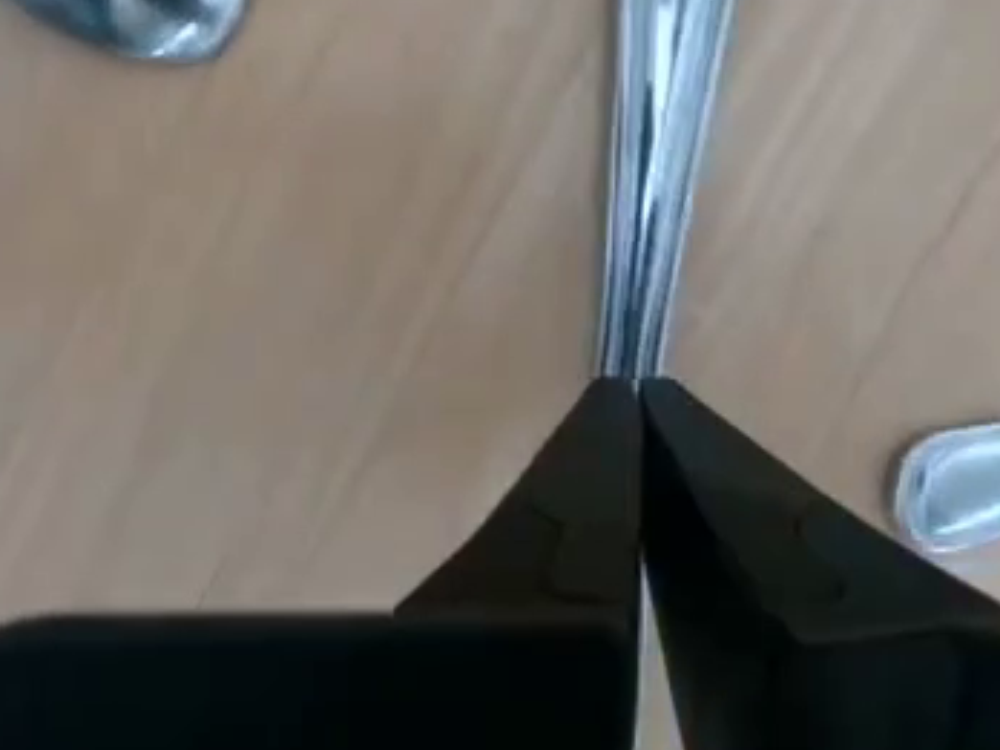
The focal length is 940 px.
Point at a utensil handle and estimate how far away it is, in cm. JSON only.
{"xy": [662, 53], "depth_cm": 13.9}
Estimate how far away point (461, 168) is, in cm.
14.0
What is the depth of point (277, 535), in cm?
14.2
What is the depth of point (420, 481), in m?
0.144
